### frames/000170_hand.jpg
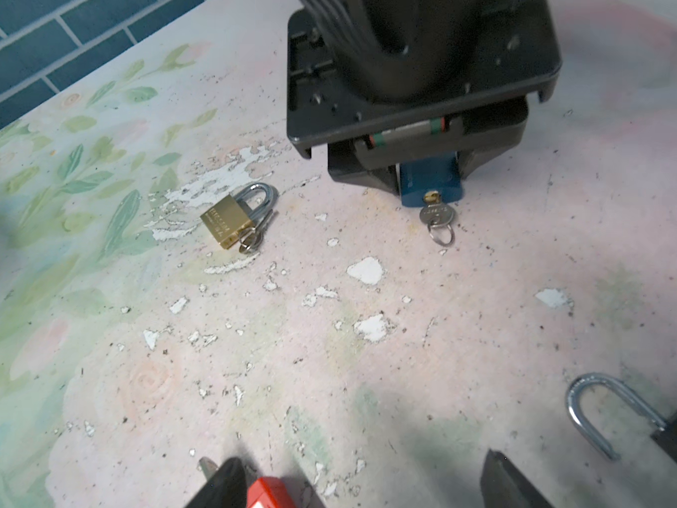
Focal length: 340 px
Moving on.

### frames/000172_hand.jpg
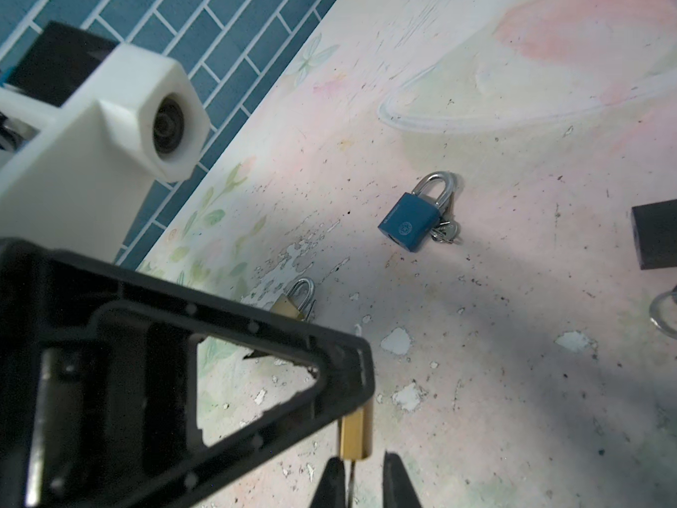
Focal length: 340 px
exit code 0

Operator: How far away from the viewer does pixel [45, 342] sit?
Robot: 73 millimetres
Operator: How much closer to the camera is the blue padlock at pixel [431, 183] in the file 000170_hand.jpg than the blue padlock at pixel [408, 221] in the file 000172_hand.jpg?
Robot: 40 millimetres
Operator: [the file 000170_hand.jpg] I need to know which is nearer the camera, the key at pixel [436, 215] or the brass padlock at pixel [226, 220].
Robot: the key
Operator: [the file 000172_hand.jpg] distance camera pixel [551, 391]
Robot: 157 millimetres
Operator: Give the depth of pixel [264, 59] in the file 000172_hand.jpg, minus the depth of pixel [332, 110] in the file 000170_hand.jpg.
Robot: 506 millimetres
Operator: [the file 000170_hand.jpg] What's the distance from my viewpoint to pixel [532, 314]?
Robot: 165 millimetres
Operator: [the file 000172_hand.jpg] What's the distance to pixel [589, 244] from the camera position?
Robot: 180 millimetres
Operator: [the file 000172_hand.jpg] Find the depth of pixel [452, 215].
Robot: 245 millimetres
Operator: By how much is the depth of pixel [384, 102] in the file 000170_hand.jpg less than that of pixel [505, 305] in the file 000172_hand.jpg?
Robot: 61 millimetres
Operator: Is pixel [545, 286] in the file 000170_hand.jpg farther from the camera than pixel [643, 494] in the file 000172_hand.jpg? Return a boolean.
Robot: true
